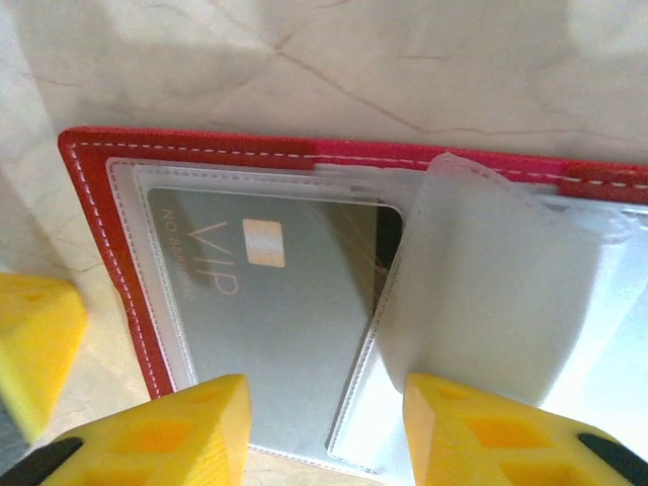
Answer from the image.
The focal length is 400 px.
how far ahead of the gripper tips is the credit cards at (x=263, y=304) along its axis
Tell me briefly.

The credit cards at (x=263, y=304): 1 centimeter.

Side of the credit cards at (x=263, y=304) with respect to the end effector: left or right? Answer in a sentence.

The answer is left.

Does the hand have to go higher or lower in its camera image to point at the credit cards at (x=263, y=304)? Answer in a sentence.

Go up to aim at the credit cards at (x=263, y=304).

